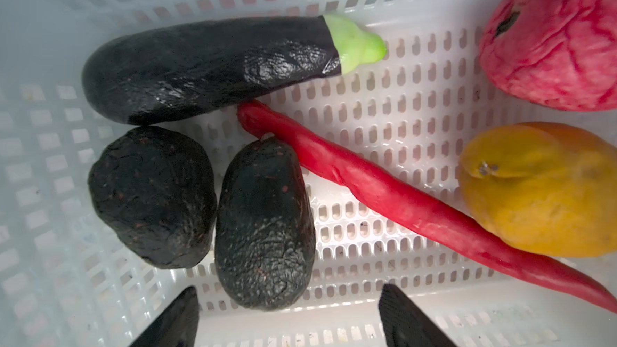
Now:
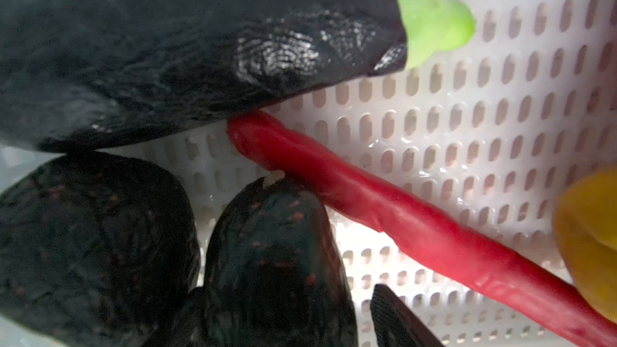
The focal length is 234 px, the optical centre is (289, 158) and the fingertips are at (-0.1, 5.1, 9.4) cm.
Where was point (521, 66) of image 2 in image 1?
[425, 72]
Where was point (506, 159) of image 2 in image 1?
[426, 134]
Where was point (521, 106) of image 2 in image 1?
[430, 98]
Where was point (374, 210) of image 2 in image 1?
[332, 164]
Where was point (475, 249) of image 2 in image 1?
[407, 196]
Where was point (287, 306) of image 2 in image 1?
[270, 201]
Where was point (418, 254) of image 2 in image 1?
[366, 198]
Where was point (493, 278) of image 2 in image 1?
[424, 220]
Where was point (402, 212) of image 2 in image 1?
[350, 165]
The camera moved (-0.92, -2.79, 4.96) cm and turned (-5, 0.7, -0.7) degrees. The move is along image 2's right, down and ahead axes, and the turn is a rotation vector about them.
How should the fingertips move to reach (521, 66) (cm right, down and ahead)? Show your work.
Match in image 1: (425, 72)
Lens distortion: small
With the camera's turn undone = (425, 72) rotated by (5, -0.7, 0.7) degrees = (427, 50)
Shift in x = 427 - 521 = -94 px
Pixels from centre = 427 - 289 = 138 px
Depth = (focal length * move right - pixels from centre * move ahead) / shift = (234 * (-0.92) - 138 * 4.96) / (-94) = (-215.28 - 684.48) / (-94) = -899.76 / (-94) = 9.6 cm
Right of the camera: about 9.5 cm
Down from the camera: about -3.6 cm
From the fingertips = (right, down, depth) - fingertips = (9.5, -3.6, 9.6) - (-0.1, 5.1, 9.4) = (9.6, -8.7, 0.2) cm
If I closed now, would that point be between the fingertips? no
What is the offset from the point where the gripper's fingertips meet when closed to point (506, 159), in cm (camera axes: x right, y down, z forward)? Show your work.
Match in image 1: (426, 134)
Lens distortion: small
With the camera's turn undone = (426, 134) rotated by (5, -0.7, 0.7) degrees = (424, 115)
Shift in x = 424 - 506 = -82 px
Pixels from centre = 424 - 289 = 135 px
Depth = (focal length * move right - pixels from centre * move ahead) / shift = (234 * (-0.92) - 135 * 4.96) / (-82) = (-215.28 - 669.6) / (-82) = -884.88 / (-82) = 10.8 cm
Right of the camera = (x - centre x) * depth / focal length = (506 - 289) * 10.8 / 234 = 10.0 cm
Down from the camera = (y - centre y) * depth / focal length = (159 - 158) * 10.8 / 234 = 0.0 cm
From the fingertips = (right, down, depth) - fingertips = (10.0, 0.0, 10.8) - (-0.1, 5.1, 9.4) = (10.1, -5.1, 1.4) cm
If I closed now, would that point be between the fingertips? no
